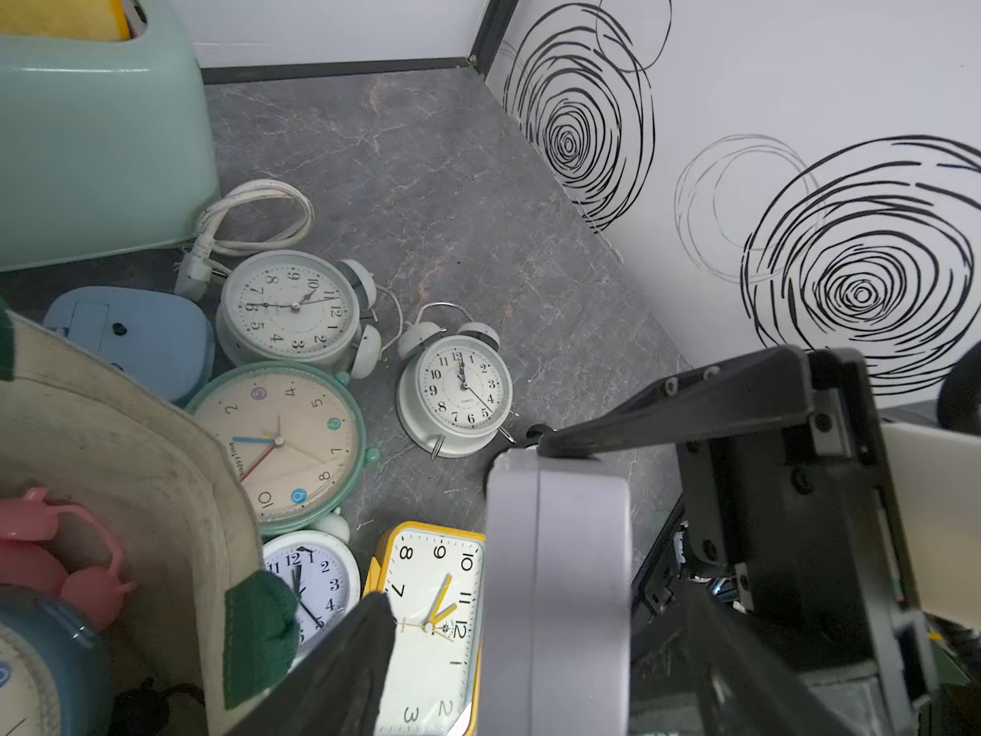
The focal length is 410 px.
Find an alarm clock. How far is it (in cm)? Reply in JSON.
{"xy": [282, 415], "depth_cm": 32.3}
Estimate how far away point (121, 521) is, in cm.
26.3
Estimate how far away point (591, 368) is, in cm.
58.0
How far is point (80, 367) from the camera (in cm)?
16.1
